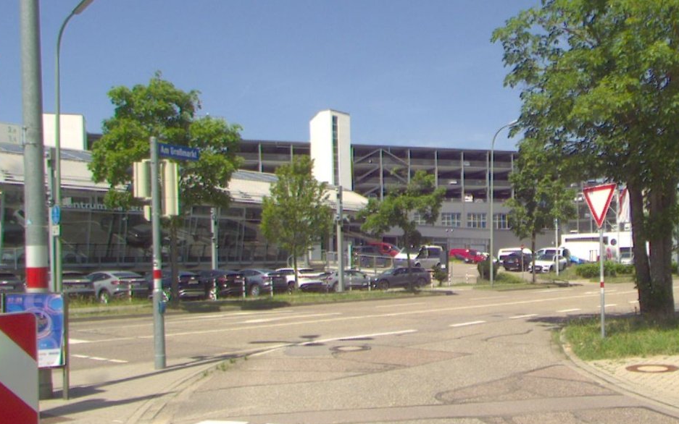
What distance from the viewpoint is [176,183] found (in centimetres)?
1198

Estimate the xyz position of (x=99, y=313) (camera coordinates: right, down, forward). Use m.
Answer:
(-7.54, 3.18, 24.11)

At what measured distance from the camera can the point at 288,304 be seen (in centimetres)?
2856

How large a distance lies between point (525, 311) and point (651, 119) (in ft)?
32.8

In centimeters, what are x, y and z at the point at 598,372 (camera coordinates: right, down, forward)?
(384, 229, 1005)

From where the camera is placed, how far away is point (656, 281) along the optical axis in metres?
14.5

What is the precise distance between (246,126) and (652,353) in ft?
59.9

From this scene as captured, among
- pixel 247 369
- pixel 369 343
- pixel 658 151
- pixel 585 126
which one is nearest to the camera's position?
pixel 247 369

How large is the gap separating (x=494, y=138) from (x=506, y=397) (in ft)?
110

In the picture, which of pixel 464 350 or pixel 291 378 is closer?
pixel 291 378

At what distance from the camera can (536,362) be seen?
11.2 m

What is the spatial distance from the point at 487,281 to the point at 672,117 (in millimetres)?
35369

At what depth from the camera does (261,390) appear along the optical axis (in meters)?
9.25

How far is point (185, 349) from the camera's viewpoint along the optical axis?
14.4m

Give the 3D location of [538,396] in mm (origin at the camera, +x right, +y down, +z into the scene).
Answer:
(2404, 2155, 8281)

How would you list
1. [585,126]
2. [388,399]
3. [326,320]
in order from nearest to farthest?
1. [388,399]
2. [585,126]
3. [326,320]

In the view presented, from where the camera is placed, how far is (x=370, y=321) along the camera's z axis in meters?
20.4

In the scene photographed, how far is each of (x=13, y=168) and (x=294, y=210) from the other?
18952 mm

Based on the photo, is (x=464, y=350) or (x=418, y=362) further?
(x=464, y=350)

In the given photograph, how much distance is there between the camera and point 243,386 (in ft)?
31.2

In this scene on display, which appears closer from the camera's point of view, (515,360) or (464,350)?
(515,360)

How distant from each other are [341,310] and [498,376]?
15.8 m

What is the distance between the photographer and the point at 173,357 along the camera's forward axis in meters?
13.1
